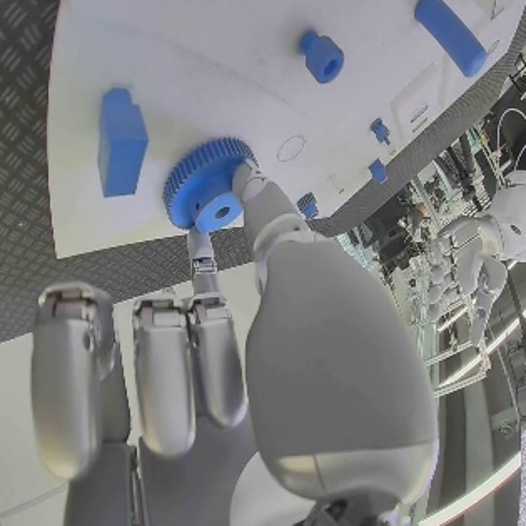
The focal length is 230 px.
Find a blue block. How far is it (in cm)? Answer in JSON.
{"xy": [121, 139], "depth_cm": 5.6}
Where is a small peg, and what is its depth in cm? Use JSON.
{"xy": [319, 55], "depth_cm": 6.6}
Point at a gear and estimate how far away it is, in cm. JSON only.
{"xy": [207, 182], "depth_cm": 11.8}
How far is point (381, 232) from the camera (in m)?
1.70
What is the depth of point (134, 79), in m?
0.06
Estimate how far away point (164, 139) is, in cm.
9.4
